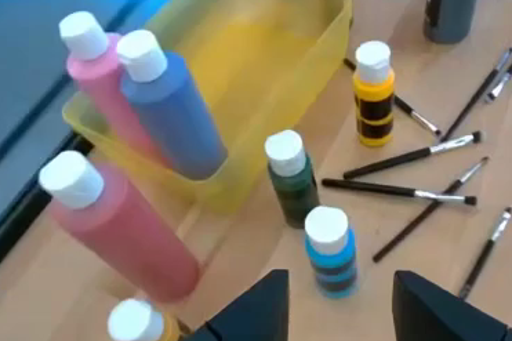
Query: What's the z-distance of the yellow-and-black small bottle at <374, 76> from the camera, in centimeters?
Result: 35.0 cm
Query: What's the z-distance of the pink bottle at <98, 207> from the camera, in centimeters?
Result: 26.2 cm
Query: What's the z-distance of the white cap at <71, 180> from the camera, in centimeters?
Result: 24.5 cm
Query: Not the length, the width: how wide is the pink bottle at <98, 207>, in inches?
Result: 1.8 in
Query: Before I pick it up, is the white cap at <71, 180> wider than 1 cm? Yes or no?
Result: yes
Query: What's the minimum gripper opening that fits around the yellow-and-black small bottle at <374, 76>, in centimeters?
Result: 3.2 cm
